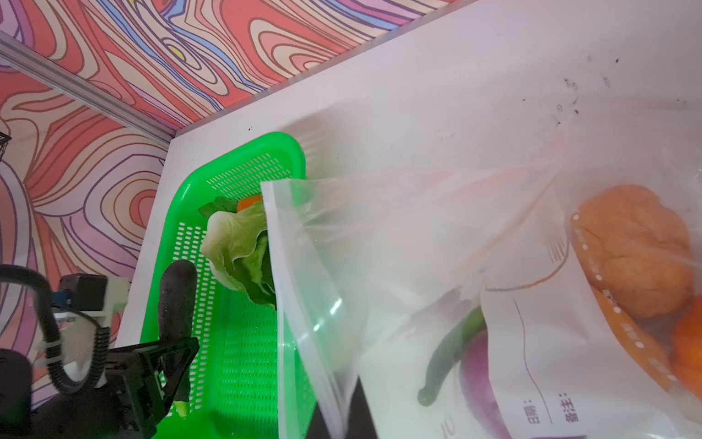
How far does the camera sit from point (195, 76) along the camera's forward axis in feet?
2.033

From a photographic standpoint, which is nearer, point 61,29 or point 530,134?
point 530,134

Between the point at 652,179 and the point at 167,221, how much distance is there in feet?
1.853

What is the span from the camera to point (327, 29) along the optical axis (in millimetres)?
498

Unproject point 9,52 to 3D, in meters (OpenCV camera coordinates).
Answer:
(-0.653, -0.300, 0.560)

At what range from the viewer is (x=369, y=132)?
0.430 metres

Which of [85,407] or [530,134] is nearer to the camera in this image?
[85,407]

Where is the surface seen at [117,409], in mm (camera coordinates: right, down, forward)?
(-205, 156, 267)

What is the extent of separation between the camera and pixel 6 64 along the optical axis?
565mm

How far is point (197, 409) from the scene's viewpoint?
41.5cm

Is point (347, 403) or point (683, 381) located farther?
point (683, 381)

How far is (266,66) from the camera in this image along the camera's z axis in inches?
22.81

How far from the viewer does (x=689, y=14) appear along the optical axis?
275 millimetres

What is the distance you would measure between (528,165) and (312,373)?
0.298 meters

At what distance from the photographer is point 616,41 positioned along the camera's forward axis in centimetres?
30.0

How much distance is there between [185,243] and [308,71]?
1.184 ft

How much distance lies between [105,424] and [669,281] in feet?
1.422
